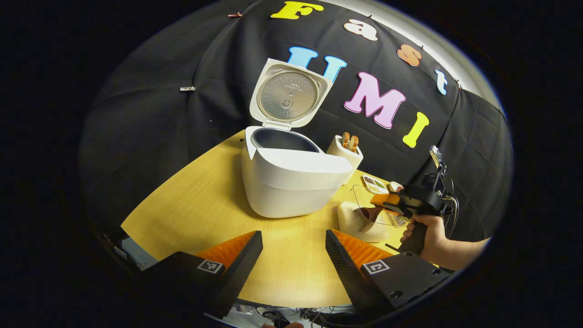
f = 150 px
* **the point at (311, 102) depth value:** 44.8 centimeters
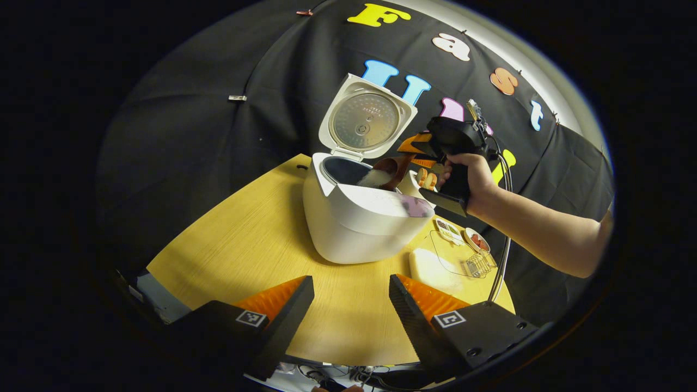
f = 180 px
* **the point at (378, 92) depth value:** 35.3 centimeters
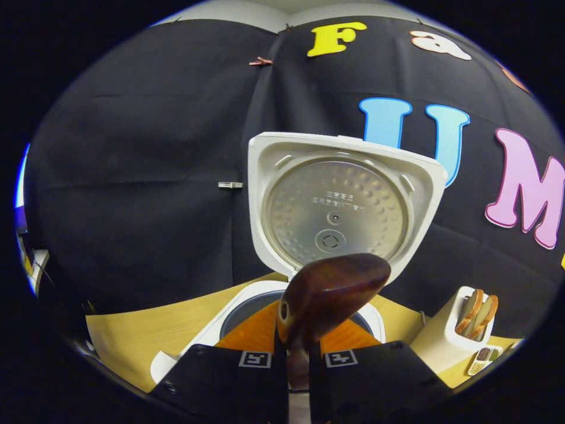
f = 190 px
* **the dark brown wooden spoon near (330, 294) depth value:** 5.7 centimeters
